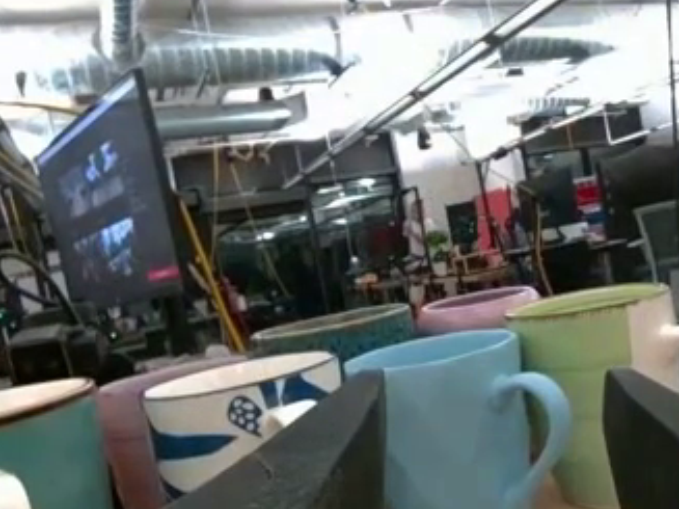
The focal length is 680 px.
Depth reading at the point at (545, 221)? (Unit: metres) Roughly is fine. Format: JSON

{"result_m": 4.4}

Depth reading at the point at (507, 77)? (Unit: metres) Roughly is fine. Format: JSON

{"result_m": 5.1}

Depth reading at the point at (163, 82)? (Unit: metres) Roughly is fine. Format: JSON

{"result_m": 4.3}

